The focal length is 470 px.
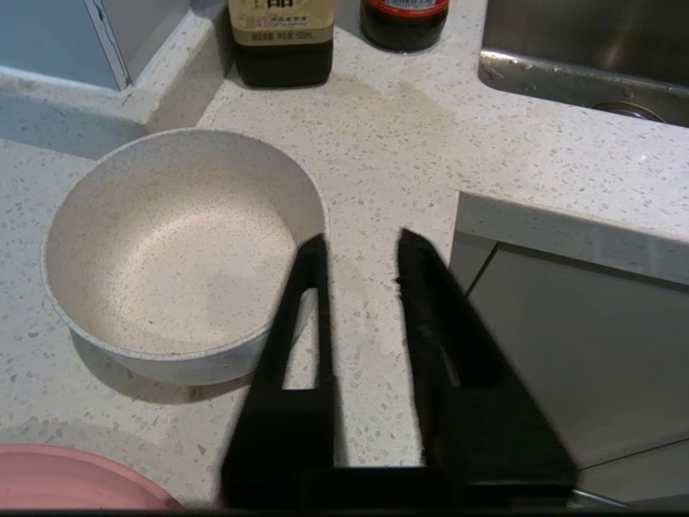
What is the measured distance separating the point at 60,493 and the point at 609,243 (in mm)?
315

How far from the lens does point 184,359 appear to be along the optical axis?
0.17 m

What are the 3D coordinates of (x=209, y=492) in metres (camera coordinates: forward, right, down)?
(0.191, -0.057, 0.099)

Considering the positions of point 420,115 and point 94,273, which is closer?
point 94,273

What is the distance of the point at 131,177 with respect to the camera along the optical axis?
221 millimetres

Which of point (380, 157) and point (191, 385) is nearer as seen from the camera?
point (191, 385)

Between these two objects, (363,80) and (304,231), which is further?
(363,80)

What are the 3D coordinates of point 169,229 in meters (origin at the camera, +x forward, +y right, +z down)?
(0.251, -0.096, -0.016)

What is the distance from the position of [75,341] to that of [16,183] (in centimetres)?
11.7

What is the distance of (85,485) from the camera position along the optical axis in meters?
0.17

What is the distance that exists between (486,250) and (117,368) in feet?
0.81

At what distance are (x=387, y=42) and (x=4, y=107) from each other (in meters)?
0.26

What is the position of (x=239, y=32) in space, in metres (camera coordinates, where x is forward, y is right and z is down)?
(0.288, -0.066, -0.140)

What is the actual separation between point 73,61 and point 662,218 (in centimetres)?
34.7

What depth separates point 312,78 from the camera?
0.33 m

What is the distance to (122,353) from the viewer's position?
16.7 centimetres

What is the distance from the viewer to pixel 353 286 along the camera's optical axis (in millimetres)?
248

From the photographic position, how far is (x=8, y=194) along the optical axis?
0.27m

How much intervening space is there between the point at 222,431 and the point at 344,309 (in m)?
0.08

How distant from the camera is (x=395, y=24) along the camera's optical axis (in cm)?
33.4

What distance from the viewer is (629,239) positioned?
287 millimetres
